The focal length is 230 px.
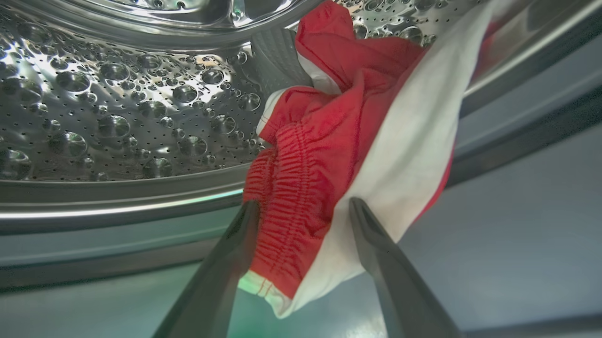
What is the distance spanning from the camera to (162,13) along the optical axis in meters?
0.23

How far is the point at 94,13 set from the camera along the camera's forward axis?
0.22 m

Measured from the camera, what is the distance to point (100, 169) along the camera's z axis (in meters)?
0.20

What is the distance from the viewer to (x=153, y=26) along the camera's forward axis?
237 millimetres

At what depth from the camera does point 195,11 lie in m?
0.24

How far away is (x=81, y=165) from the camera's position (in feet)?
0.65
